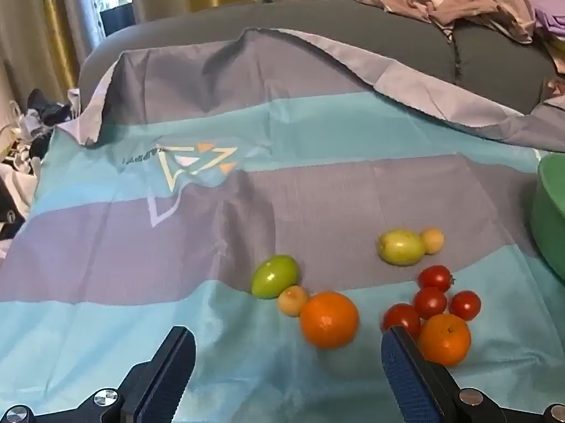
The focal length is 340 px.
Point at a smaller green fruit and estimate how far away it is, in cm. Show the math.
Position in the image: (276, 274)
Edge pixels: (251, 292), (295, 261)
Size in the image = √((295 - 251)² + (292 - 261)²) = 54 px
Physical size ≈ 4.7 cm
Distance from the camera = focal length × physical size / size in the image = 340 × 4.7 / 54 = 29.6 cm
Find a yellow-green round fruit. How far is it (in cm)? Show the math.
Position in the image: (400, 247)
Edge pixels: (401, 229), (401, 266)
Size in the image = 266 - 229 = 37 px
Physical size ≈ 3.5 cm
Distance from the camera = focal length × physical size / size in the image = 340 × 3.5 / 37 = 32.2 cm
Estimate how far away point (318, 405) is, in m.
0.21
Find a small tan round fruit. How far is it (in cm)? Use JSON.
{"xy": [291, 301], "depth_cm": 27.3}
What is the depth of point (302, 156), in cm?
45.7
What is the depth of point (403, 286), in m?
0.30
